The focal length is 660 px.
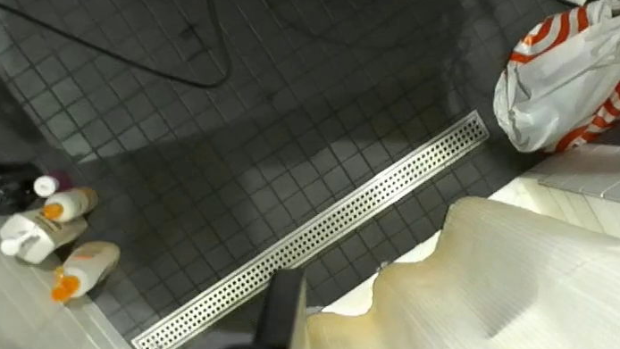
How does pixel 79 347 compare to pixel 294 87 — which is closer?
pixel 79 347

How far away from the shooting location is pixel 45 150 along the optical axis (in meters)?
1.43

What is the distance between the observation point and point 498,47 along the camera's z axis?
1.48 meters

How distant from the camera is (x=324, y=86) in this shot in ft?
4.80

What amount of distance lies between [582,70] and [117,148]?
3.208ft

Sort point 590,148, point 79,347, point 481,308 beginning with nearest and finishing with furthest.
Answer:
point 481,308
point 79,347
point 590,148

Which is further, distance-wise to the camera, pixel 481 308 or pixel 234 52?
pixel 234 52

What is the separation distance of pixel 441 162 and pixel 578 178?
12.91 inches

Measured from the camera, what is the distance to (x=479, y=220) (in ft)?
4.15

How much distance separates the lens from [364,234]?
4.887ft

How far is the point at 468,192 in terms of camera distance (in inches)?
58.76

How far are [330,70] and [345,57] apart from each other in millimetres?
43

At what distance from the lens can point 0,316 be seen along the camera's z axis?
41.49 inches

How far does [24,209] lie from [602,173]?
3.602ft

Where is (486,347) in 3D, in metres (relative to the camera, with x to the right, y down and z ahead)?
(0.256, 0.251, 0.918)

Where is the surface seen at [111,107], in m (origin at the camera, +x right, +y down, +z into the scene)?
(-0.414, -0.138, 1.433)

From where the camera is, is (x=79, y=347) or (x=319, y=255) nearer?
(x=79, y=347)

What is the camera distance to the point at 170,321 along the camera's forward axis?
4.828ft

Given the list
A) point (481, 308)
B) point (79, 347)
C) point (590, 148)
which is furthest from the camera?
point (590, 148)

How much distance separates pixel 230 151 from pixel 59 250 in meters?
0.41

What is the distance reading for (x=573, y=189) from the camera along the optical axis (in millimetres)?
1215

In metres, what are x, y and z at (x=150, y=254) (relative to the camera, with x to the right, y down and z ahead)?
(-0.346, 0.178, 1.458)

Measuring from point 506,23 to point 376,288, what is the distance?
0.67 m
